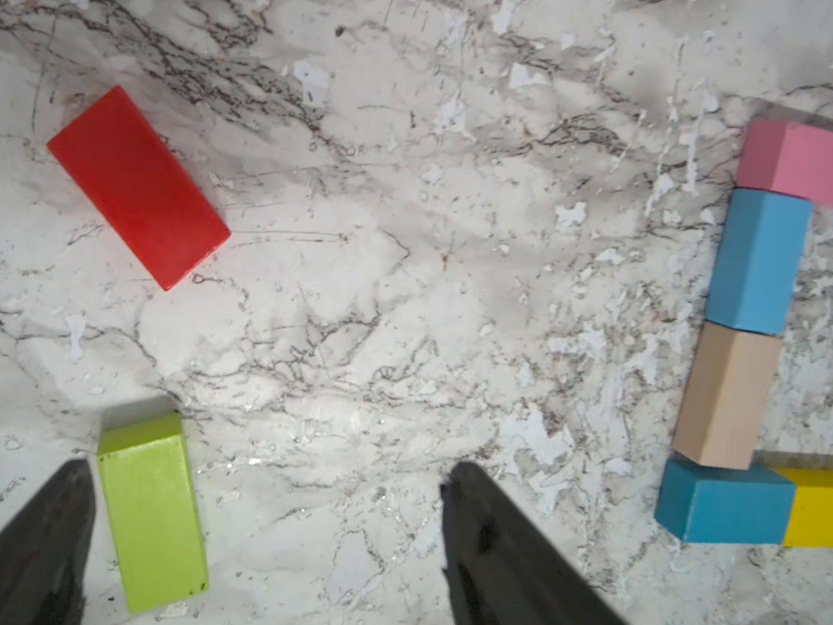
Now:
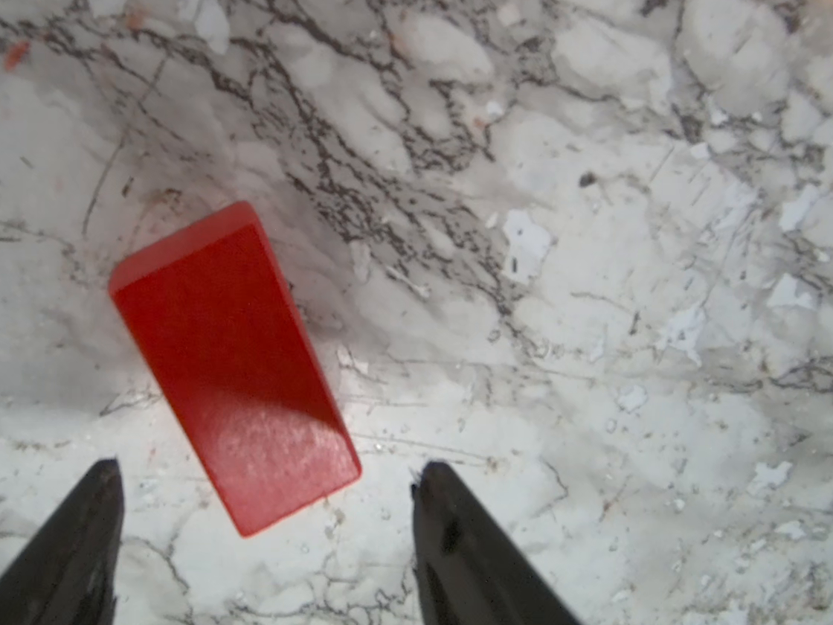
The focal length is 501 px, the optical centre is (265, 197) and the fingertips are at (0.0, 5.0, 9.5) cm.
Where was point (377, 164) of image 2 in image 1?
[198, 51]
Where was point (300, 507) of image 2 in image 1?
[197, 267]
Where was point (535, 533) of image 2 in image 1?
[396, 287]
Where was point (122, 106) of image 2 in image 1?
[38, 51]
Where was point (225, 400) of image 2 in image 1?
[138, 211]
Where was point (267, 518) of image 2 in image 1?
[177, 276]
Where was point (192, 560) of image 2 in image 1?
[153, 341]
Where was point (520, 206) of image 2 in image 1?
[300, 57]
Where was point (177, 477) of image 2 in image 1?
[128, 280]
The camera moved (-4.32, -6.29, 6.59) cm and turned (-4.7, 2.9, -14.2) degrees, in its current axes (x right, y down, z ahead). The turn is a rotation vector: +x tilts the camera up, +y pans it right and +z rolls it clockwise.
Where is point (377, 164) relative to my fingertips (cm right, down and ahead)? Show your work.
In image 1: (198, 51)
Lens distortion: small
Without the rotation = (198, 51) rotated by (4.7, -2.9, 14.2) degrees = (214, -11)
Shift in y = -11 - 164 = -175 px
Pixels from centre = -11 - 197 = -208 px
Depth = (focal length · move down - pixels from centre · move ahead) / shift = (501 · (-6.29) - (-208) · 6.59) / (-175) = (-3151.29 - (-1370.72)) / (-175) = -1780.57 / (-175) = 10.2 cm
Right of the camera = (x - centre x) · depth / focal length = (377 - 265) · 10.2 / 501 = 2.3 cm
Down from the camera = (y - centre y) · depth / focal length = (164 - 197) · 10.2 / 501 = -0.7 cm
Offset = (right, down, depth) - fingertips = (2.3, -0.7, 10.2) - (0.0, 5.0, 9.5) = (2.3, -5.7, 0.7) cm
If I closed now, would that point be between the fingertips? no
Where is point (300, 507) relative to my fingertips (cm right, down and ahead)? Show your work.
In image 1: (197, 267)
Lens distortion: small
Without the rotation = (197, 267) rotated by (4.7, -2.9, 14.2) degrees = (162, 204)
Shift in y = 204 - 507 = -303 px
Pixels from centre = 204 - 197 = 7 px
Depth = (focal length · move down - pixels from centre · move ahead) / shift = (501 · (-6.29) - 7 · 6.59) / (-303) = (-3151.29 - 46.13) / (-303) = -3197.42 / (-303) = 10.6 cm
Right of the camera ≈ 0.7 cm
Down from the camera ≈ 6.1 cm
Offset = (right, down, depth) - fingertips = (0.7, 6.1, 10.6) - (0.0, 5.0, 9.5) = (0.7, 1.1, 1.1) cm
If I closed now, would that point be between the fingertips? maybe
